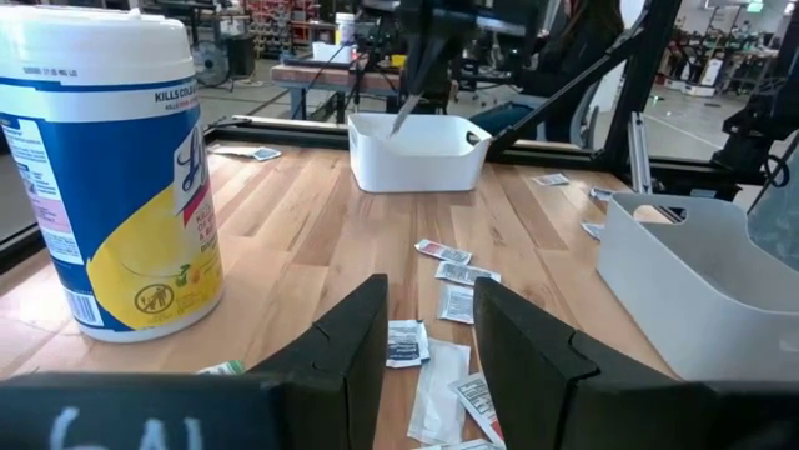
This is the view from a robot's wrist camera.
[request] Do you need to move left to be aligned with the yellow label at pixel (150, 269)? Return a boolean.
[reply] True
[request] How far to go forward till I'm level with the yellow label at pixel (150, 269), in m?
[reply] 0.150 meters more.
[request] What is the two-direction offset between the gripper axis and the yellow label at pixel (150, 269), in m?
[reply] You'd move 0.183 meters left and 0.064 meters down.
